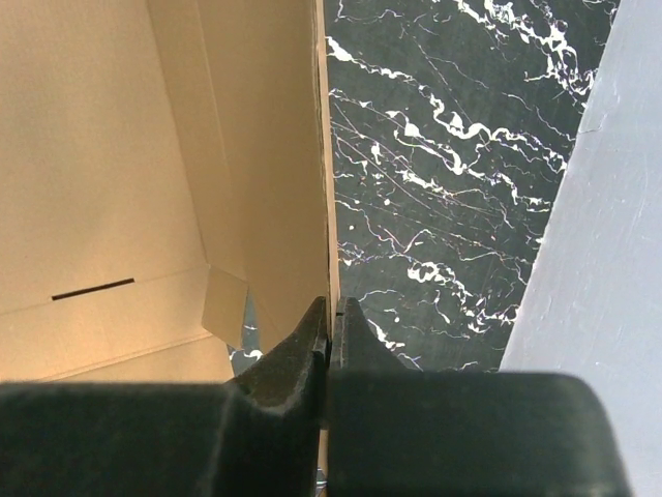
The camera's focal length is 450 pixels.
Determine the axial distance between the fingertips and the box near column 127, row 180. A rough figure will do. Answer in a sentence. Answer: Projected onto the approach axis, the distance from the fingertips to the box near column 127, row 180 comes to 17cm.
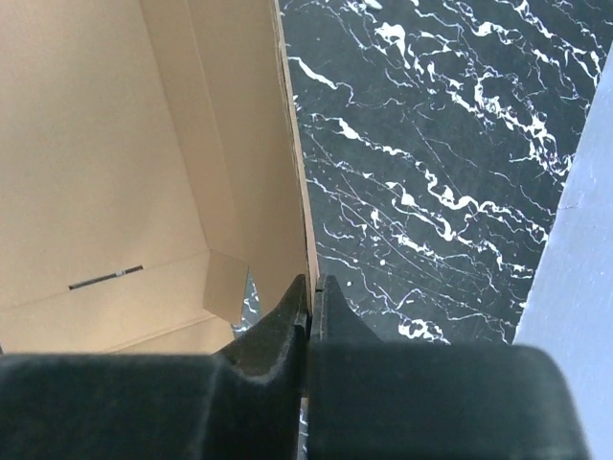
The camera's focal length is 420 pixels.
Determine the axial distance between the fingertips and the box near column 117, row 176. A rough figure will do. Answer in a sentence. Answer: Projected onto the approach axis, the distance from the fingertips to the box near column 117, row 176 comes to 17cm.
